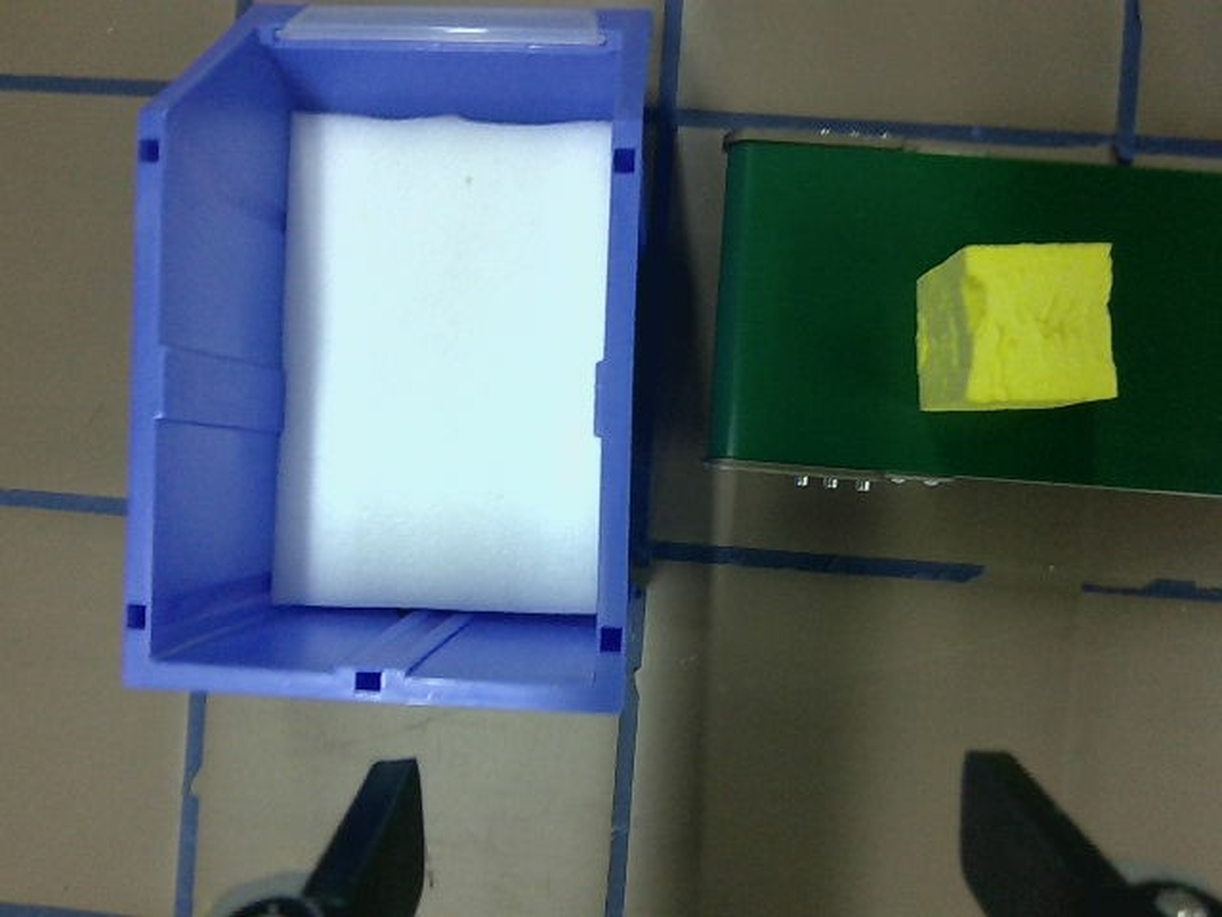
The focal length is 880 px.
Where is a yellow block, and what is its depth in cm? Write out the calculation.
Pixel: (1012, 316)
Opposite edges: (920, 329), (1111, 322)
Span in the image = sqrt((1111 - 920)^2 + (329 - 322)^2) = 191 px
Real span: about 7.8 cm
Distance = focal length * real span / span in the image = 880 * 7.8 / 191 = 35.9 cm
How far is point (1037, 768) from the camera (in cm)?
46.9
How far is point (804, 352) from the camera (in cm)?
40.6
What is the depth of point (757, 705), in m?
0.48
